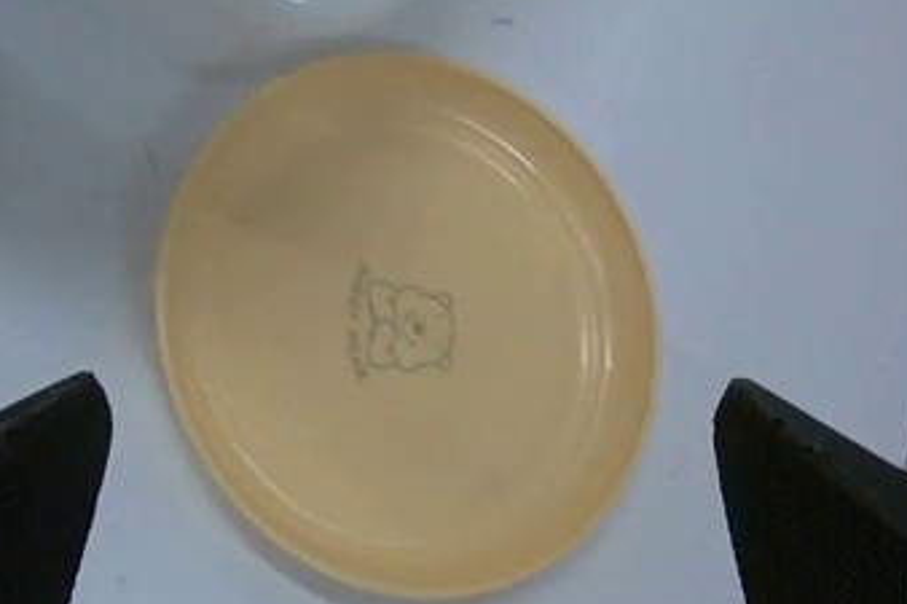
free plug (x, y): Not in view
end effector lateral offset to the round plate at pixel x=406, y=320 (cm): 1.2 left
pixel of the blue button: Not in view
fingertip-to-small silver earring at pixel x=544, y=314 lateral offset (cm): No small silver earring visible
